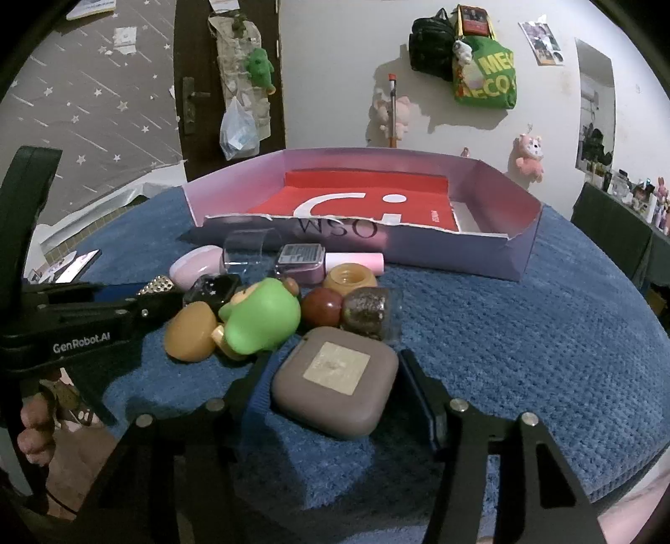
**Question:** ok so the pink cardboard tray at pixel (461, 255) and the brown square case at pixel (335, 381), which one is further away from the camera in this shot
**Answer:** pink cardboard tray

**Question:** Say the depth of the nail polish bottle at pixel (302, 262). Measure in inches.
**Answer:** 6.9

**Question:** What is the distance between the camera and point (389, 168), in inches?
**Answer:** 13.7

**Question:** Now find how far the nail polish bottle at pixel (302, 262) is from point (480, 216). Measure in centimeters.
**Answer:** 24.8

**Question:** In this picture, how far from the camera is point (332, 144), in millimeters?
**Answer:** 1343

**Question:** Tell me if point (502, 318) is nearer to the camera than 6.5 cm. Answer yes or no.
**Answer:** no

